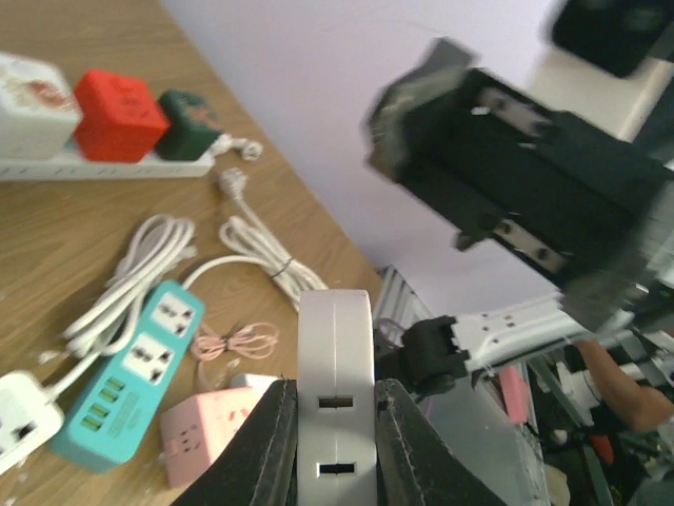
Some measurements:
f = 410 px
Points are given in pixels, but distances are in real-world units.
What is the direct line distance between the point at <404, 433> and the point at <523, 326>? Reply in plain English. Straight-line distance, the point at <404, 433> to the point at <523, 326>: 47.3 cm.
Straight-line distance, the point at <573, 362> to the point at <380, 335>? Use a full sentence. Taking depth into account, the point at <573, 362> and the point at <380, 335> are 105.6 cm apart.
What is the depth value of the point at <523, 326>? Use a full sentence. The point at <523, 326> sits 48.8 cm from the camera.
